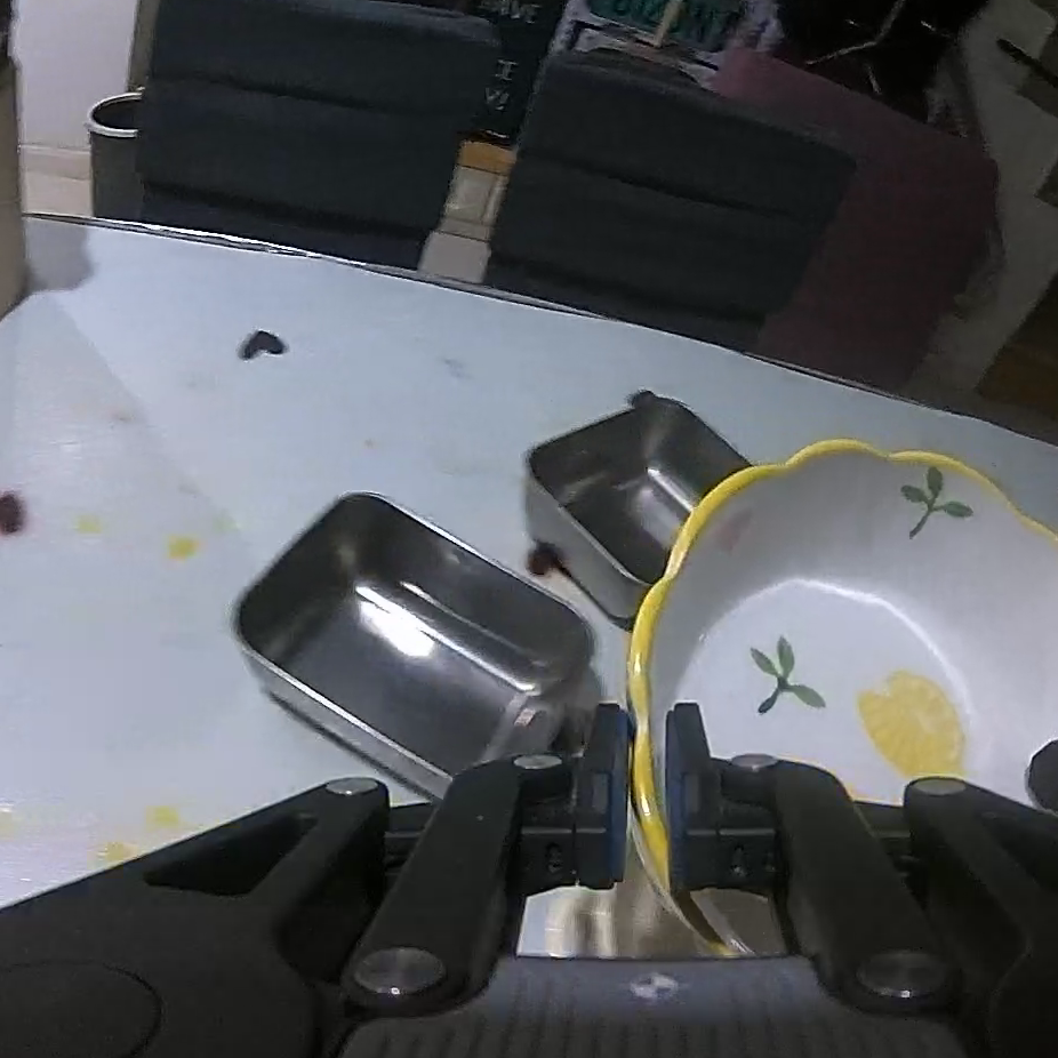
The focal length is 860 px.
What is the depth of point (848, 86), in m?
1.801
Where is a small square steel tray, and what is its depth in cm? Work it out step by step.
Location: (427, 657)
Opposite edges: (273, 564), (556, 735)
Size in the image = √((556 − 273)² + (735 − 564)²) = 331 px
Physical size ≈ 14.4 cm
Distance = focal length × physical size ÷ size in the image = 860 × 14.4 ÷ 331 = 37.4 cm
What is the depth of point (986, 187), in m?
1.956
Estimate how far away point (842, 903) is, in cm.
7.1
